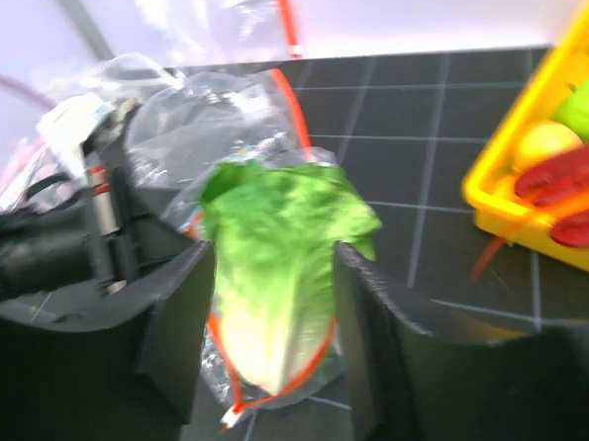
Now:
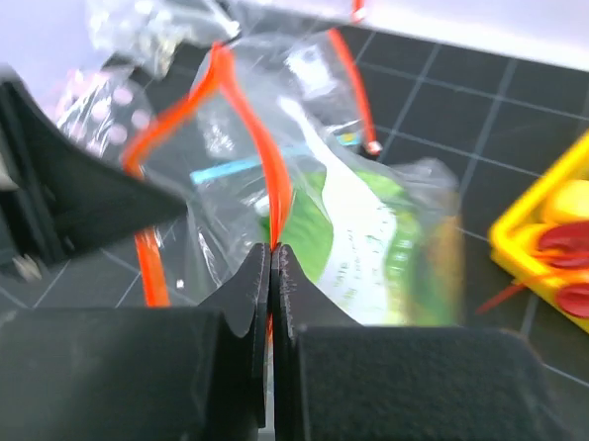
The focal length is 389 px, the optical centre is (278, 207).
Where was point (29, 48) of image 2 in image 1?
out of view
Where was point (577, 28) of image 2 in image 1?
[493, 13]
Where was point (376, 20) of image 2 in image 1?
[313, 53]
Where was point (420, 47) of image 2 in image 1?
[357, 64]
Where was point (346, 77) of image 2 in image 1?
[291, 100]
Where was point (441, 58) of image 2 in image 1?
[379, 68]
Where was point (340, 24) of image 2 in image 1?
[278, 61]
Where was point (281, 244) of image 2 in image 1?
moved
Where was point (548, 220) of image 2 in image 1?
[519, 169]
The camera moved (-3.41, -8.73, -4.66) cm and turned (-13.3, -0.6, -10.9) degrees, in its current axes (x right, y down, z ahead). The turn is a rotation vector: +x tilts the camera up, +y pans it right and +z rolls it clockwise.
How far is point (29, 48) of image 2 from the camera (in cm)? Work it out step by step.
Match in image 1: out of view, so can't triangulate
Estimated depth ≈ 64.3 cm
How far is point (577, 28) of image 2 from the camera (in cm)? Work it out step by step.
Match in image 1: (493, 13)
Lens distortion: small
Corrected for the turn = (493, 13) rotated by (13.3, 0.6, 10.9) degrees = (578, -63)
Parallax in y = -63 - 28 = -91 px
Pixels from centre = -63 - 207 = -270 px
Depth = (focal length · move down - pixels from centre · move ahead) / parallax = (389 · (-8.73) - (-270) · (-4.66)) / (-91) = (-3395.97 - 1258.2) / (-91) = -4654.17 / (-91) = 51.1 cm
